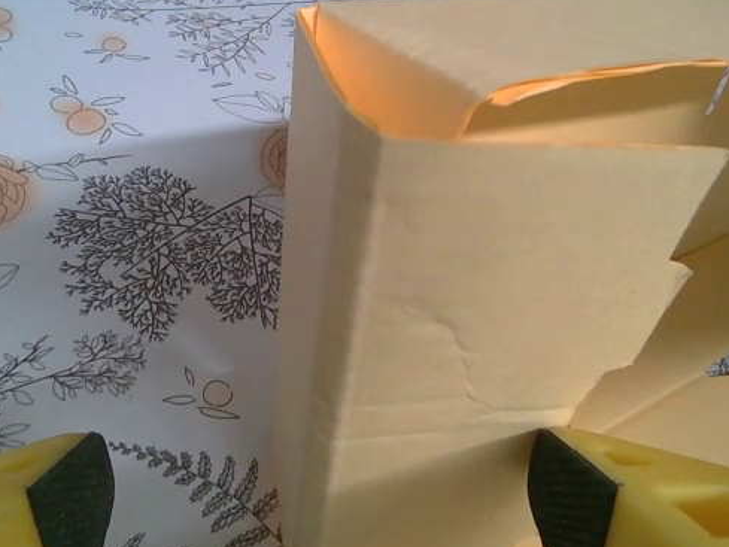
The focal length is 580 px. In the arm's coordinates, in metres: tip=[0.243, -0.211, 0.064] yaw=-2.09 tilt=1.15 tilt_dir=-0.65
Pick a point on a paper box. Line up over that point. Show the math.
Paper box: pixel (532, 215)
Spot straight below the gripper: (321, 459)
Offset right in the image ≈ 0.011 m
Offset up in the image ≈ 0.012 m
Image right, in the arm's axes = (cos(yaw), sin(yaw)) = (cos(-2.09), sin(-2.09)) = (-0.496, -0.868)
Image up, in the arm's axes = (-sin(yaw), cos(yaw)) = (0.868, -0.496)
Move = offset right × image right + offset up × image up = 0.011 × (-0.496, -0.868) + 0.012 × (0.868, -0.496) = (0.005, -0.015) m
Target = tip + move = (0.243, -0.211) + (0.005, -0.015) = (0.248, -0.226) m
Distance to move = √(0.005² + (-0.015)²) = 0.016 m
Lined up before the move (within 0.02 m)? 0.016 < 0.02, so yes
